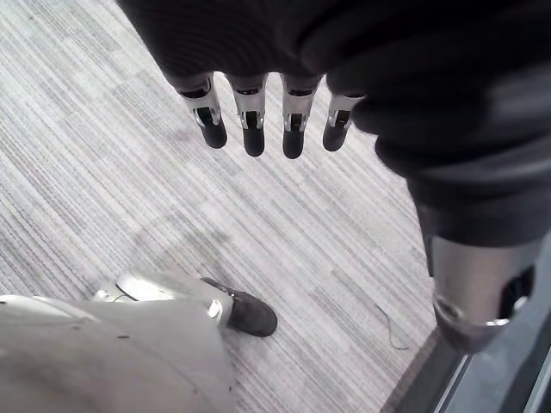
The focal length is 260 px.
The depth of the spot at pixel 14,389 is 10 centimetres.
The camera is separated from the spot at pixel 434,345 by 56 centimetres.
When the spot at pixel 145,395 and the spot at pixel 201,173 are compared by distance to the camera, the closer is the spot at pixel 145,395.
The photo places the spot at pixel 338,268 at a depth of 57 centimetres.
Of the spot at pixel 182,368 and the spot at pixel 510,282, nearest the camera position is the spot at pixel 510,282.
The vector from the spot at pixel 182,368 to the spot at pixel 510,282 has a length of 21 centimetres.
